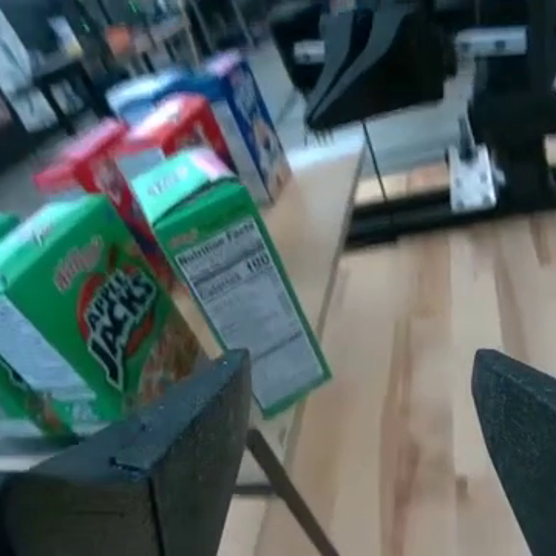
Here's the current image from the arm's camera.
**Question:** If the image were cropped to keep only x >= width / 2, would the red box located at 181,125 be cut out?
**Answer:** Yes.

**Question:** With x growing to the right, is centre_x minus the green box located at 192,198's x less than zero?
**Answer:** No.

